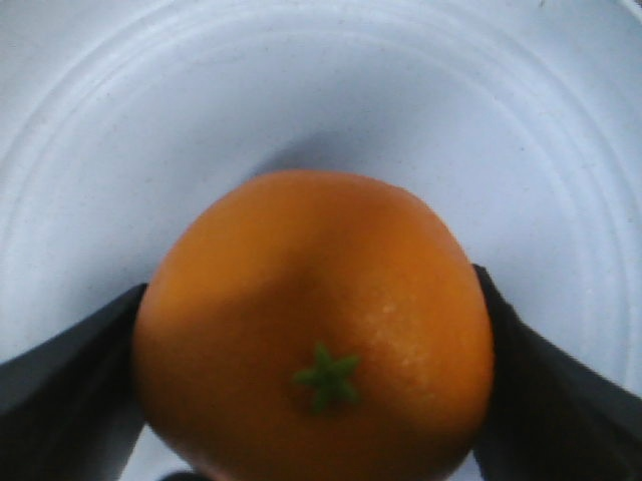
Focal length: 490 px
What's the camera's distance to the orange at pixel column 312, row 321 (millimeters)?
81 millimetres
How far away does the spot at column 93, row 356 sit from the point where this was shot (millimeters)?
84 millimetres
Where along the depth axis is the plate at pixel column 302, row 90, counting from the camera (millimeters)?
151 millimetres
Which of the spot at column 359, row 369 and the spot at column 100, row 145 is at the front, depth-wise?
The spot at column 359, row 369
